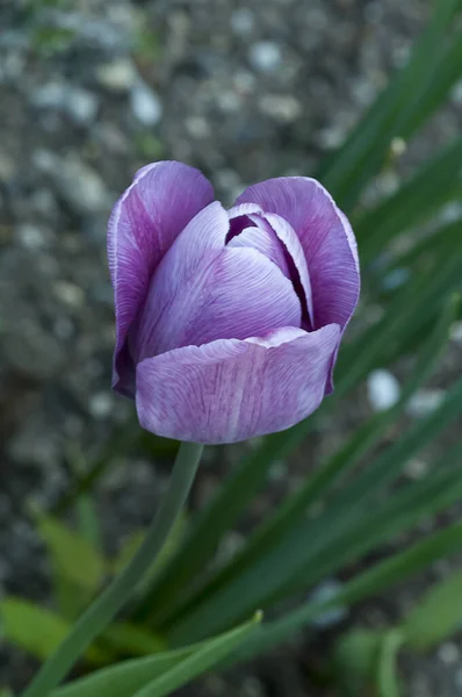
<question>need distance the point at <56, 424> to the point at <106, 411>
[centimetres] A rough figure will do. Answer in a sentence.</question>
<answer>It's about 3cm.</answer>
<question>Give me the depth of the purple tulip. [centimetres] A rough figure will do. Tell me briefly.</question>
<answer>Somewhere near 32cm.</answer>
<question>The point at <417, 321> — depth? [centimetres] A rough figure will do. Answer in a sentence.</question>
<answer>That's 50cm.</answer>
